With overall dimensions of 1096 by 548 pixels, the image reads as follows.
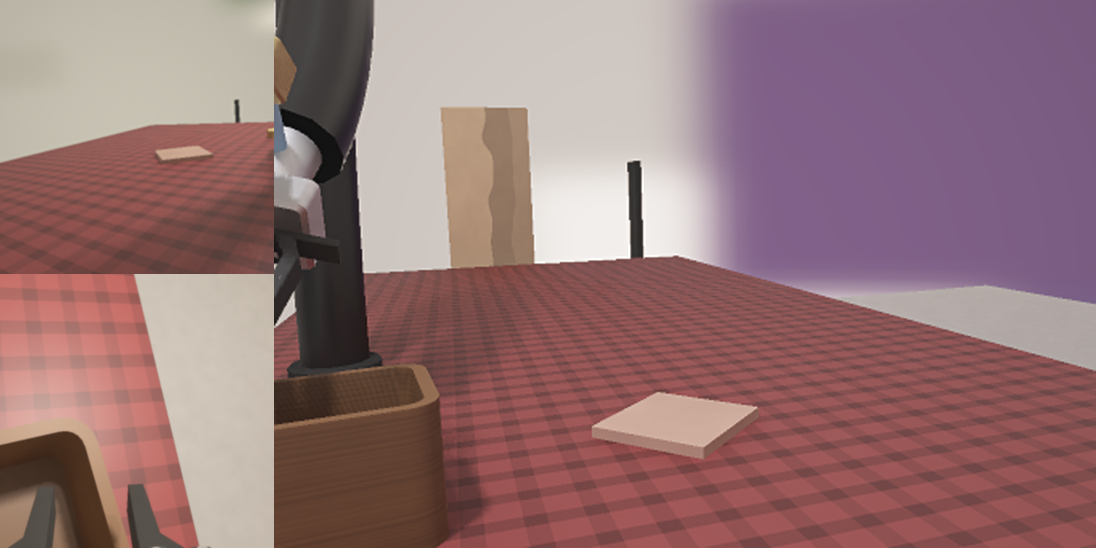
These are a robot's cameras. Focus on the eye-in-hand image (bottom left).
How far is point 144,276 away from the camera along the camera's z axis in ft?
4.637

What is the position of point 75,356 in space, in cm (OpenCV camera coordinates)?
(-5.6, -5.0, 28.4)

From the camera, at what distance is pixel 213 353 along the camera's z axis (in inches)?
55.32

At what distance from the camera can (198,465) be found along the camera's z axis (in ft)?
3.921

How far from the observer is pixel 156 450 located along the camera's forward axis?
11.17 inches

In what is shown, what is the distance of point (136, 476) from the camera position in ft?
0.881

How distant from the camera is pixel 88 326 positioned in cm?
30.0

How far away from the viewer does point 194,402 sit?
4.207 feet

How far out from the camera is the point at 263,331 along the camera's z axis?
5.136 ft

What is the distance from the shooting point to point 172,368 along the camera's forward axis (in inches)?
51.20

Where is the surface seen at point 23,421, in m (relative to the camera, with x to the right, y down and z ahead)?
(-0.092, 0.008, 0.247)

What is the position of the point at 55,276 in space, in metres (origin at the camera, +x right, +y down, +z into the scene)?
(-0.081, -0.134, 0.306)
